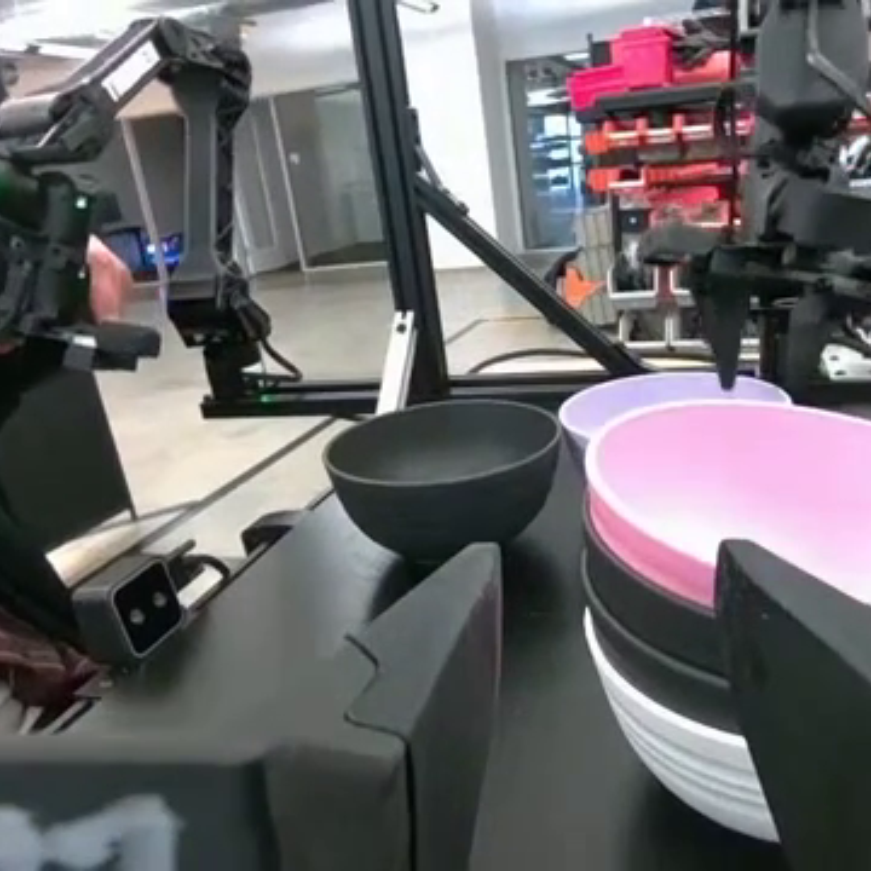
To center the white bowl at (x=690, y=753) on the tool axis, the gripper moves 3.7 cm right and 11.5 cm down.
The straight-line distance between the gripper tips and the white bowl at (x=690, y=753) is 15.1 cm.
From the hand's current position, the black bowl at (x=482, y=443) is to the left.
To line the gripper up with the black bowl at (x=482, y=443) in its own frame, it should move 4.5 cm left and 13.7 cm down.
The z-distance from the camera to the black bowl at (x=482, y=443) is 54.5 cm.
